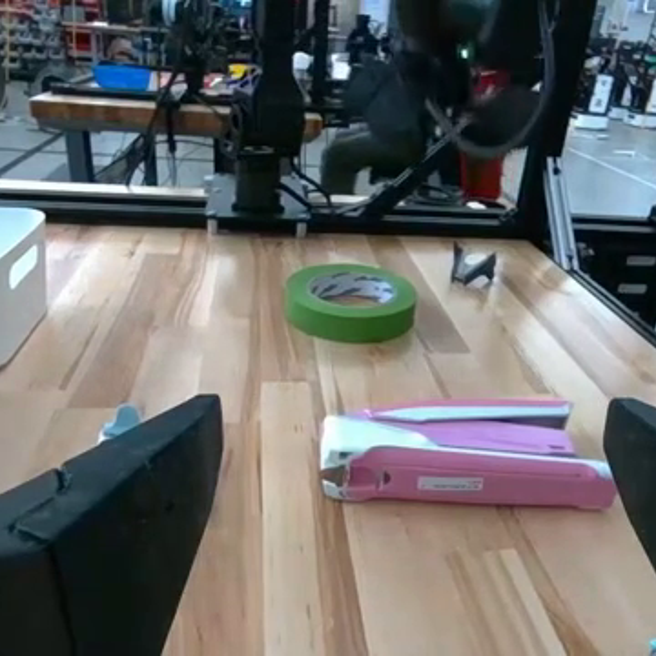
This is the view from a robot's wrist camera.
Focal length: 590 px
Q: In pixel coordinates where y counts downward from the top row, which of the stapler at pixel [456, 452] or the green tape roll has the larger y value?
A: the stapler
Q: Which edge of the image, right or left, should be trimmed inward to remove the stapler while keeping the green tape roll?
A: right
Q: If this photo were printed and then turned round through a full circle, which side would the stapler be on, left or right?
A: right
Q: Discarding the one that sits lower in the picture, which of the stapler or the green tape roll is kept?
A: the green tape roll
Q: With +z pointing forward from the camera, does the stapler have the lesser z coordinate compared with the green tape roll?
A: yes
